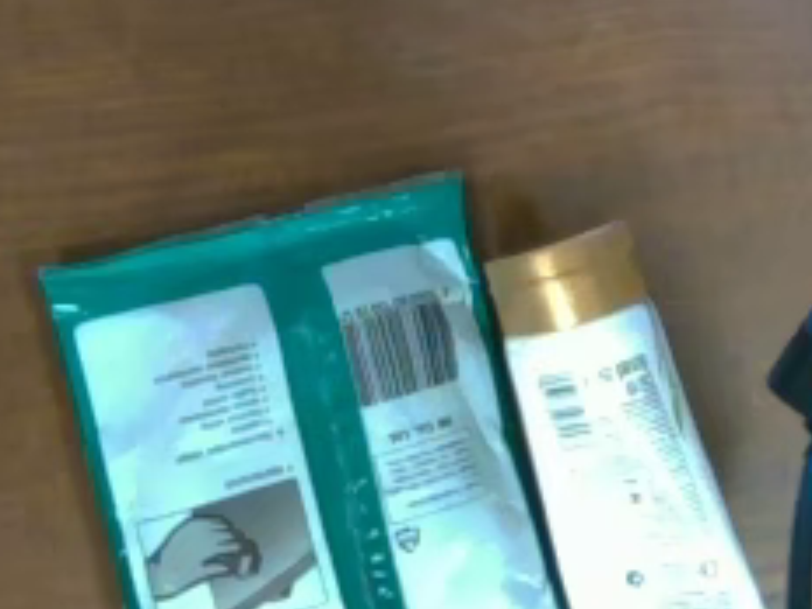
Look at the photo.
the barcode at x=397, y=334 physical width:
3.5 centimeters
